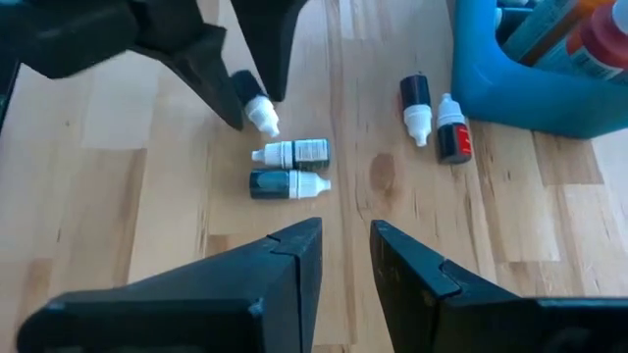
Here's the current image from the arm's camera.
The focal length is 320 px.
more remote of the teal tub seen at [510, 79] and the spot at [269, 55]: the spot at [269, 55]
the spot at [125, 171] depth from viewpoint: 20 centimetres
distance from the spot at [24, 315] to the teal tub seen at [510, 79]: 30 centimetres
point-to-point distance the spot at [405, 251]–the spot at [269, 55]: 17 centimetres
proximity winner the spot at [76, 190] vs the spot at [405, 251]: the spot at [405, 251]
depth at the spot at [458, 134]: 20 centimetres
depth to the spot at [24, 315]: 17 centimetres
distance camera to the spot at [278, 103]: 22 centimetres
